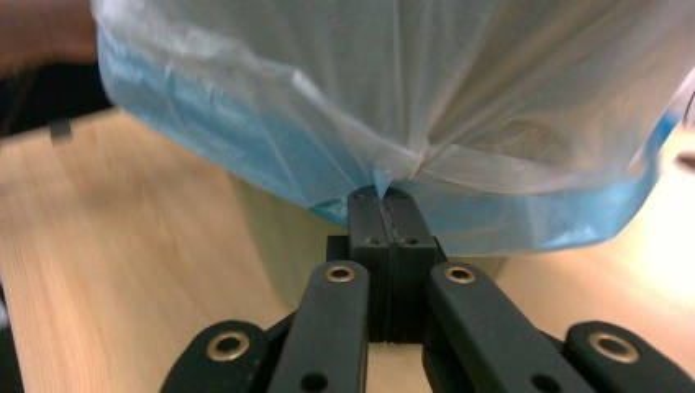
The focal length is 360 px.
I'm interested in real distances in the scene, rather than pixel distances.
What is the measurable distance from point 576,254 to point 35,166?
502 millimetres

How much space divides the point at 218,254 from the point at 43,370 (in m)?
0.112

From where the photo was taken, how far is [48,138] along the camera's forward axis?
409 millimetres

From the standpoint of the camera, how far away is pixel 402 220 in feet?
0.293

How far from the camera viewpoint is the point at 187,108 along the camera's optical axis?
0.136m

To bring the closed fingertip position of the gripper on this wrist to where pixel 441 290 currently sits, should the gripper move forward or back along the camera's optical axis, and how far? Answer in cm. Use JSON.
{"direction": "back", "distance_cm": 4.8}

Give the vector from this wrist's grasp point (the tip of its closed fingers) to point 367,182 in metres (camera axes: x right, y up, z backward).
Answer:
(-0.002, 0.011, -0.004)

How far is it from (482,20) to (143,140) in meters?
0.413

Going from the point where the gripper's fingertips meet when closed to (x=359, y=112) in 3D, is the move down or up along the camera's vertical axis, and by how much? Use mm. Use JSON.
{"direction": "up", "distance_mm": 30}

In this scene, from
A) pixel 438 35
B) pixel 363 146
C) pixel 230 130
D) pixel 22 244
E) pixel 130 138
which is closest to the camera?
pixel 438 35

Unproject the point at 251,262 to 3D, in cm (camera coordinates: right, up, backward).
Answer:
(-6.8, -4.8, -25.4)

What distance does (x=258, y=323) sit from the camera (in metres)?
0.216

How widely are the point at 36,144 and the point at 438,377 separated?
0.503 metres

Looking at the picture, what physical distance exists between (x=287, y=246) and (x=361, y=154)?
0.569ft

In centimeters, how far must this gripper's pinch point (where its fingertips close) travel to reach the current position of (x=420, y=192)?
1.8

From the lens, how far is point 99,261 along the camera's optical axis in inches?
10.18

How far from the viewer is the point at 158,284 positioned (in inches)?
9.47

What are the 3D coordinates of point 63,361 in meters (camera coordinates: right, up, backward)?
(-0.160, -0.093, -0.200)

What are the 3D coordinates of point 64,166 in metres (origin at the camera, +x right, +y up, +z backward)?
(-0.288, 0.031, -0.362)

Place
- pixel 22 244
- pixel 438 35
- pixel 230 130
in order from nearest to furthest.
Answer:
pixel 438 35 → pixel 230 130 → pixel 22 244

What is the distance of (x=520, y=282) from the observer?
238 millimetres

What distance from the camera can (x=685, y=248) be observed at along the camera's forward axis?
258 mm

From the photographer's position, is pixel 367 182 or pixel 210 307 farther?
pixel 210 307

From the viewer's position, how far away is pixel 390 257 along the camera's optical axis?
0.254 feet

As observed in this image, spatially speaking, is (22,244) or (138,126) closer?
(22,244)

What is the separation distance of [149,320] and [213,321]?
4.0 cm

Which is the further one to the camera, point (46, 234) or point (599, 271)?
point (46, 234)
